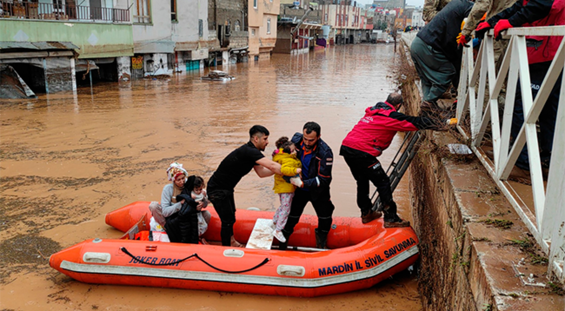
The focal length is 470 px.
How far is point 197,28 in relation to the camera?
1139 inches

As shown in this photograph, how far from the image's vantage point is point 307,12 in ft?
190

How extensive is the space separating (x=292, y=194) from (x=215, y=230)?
1.22m

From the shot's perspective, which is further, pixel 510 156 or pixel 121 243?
pixel 121 243

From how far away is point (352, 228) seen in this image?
5574mm

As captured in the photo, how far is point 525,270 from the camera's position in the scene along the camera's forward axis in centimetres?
253

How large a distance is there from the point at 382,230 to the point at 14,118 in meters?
12.2

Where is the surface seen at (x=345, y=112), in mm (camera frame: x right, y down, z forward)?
(2157, -1467, 16203)

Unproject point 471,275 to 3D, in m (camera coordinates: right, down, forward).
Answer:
(1.13, 0.72, 2.83)

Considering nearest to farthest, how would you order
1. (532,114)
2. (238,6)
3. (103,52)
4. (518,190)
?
(532,114), (518,190), (103,52), (238,6)

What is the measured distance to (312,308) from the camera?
4.82 meters

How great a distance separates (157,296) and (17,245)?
7.64 ft

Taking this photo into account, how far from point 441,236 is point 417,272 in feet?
4.95

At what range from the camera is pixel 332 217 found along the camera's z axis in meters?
5.84

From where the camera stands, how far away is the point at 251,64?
122ft

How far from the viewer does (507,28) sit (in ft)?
12.0

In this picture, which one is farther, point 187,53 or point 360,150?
point 187,53

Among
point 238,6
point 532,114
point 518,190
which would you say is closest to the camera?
point 532,114

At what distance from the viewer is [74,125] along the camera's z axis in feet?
42.8

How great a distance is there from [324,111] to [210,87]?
7521 millimetres

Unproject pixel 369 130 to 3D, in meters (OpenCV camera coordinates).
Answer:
(0.94, -0.27, 5.06)

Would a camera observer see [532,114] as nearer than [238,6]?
Yes

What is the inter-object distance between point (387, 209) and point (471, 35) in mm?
2008
